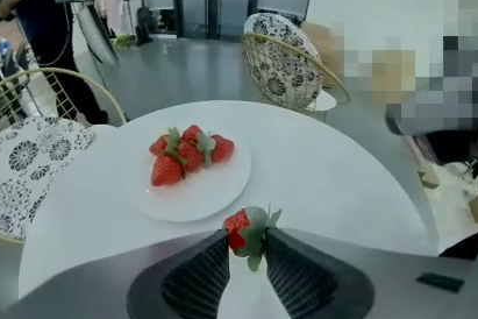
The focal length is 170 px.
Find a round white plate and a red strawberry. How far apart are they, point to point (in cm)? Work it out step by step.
Round white plate: pixel (204, 192), depth: about 17.8 cm
Red strawberry: pixel (186, 150), depth: about 19.0 cm
Gap in the image plane: about 4.9 cm
Depth gap = 19.0 - 17.8 = 1.2 cm
Total distance = sqrt(gap in the image plane^2 + depth gap^2) = sqrt(4.9^2 + 1.2^2) = 5.0 cm
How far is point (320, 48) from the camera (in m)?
1.80
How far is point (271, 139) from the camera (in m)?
0.26
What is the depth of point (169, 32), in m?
3.29
